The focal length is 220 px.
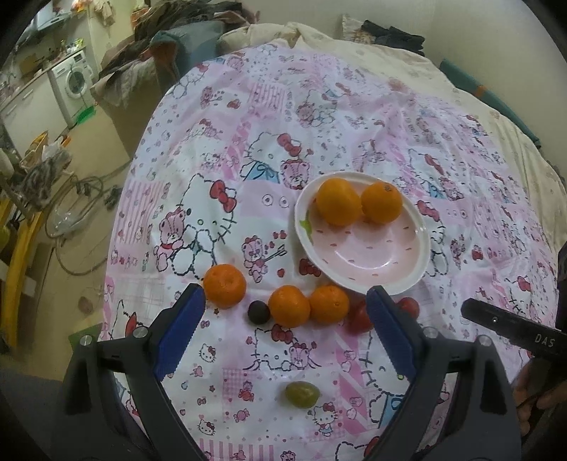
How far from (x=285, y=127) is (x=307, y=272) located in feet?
0.936

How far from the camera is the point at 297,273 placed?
24.6 cm

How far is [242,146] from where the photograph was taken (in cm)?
33.6

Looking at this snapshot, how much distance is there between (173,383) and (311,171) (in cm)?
33.5

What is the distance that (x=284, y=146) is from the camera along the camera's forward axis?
353mm

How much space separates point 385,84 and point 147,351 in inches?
35.70

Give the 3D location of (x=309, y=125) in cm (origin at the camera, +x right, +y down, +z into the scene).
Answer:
(4.9, -20.7, 40.6)

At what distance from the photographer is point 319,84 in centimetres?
46.5

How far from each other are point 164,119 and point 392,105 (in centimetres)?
54.2

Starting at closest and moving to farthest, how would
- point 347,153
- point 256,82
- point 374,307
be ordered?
point 374,307 → point 347,153 → point 256,82

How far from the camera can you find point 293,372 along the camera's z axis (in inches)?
7.31

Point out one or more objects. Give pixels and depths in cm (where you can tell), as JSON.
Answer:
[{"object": "washing machine", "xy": [72, 80]}, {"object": "pink plate", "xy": [369, 255], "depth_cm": 27.3}, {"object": "green grape", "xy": [302, 393], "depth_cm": 15.6}, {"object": "dark grape", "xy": [257, 312], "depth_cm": 20.7}, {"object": "cream duvet", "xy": [283, 35]}]

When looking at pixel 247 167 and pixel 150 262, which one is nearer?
pixel 150 262

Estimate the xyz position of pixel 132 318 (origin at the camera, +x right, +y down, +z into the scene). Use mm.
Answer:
(-177, 106, 191)

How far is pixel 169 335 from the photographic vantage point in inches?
2.63

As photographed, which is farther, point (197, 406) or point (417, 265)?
point (417, 265)

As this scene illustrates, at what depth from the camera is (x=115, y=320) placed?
0.202 meters

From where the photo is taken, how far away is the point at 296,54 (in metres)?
0.558
